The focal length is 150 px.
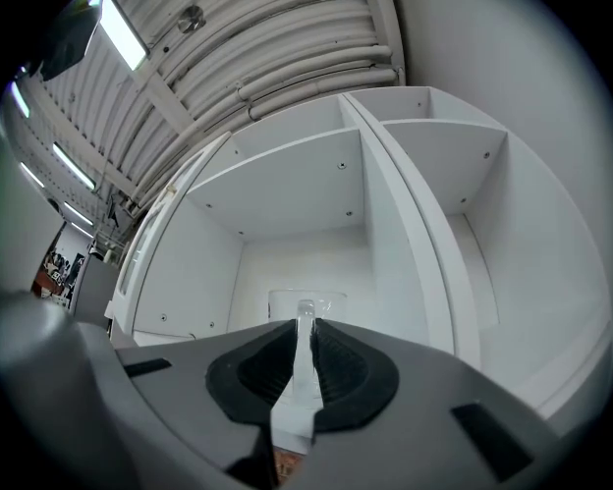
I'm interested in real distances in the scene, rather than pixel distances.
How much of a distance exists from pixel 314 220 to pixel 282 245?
0.12 meters

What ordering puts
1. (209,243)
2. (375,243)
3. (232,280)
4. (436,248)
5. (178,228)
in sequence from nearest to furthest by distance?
(436,248), (375,243), (178,228), (209,243), (232,280)

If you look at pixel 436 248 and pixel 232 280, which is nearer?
pixel 436 248

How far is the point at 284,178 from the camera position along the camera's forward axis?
0.26 m

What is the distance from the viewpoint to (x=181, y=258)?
0.27 m

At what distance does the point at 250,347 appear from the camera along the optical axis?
6.4cm

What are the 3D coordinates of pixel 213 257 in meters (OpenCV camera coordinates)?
(-0.252, 0.034, 0.363)

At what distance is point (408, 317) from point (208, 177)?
0.52 meters

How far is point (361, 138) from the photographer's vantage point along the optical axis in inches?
7.13

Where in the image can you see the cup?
(325,302)

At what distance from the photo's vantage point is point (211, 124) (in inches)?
36.96

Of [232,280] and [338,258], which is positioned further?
[232,280]

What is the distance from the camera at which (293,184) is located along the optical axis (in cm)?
27.1

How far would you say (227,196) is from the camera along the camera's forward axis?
0.992ft

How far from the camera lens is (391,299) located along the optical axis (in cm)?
15.3

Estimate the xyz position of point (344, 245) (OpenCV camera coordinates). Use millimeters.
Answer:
(93, 2, 359)

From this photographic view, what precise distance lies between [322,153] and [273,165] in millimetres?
86

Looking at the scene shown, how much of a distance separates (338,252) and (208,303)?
356mm

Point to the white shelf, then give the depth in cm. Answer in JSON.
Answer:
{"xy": [285, 203], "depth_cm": 31.9}
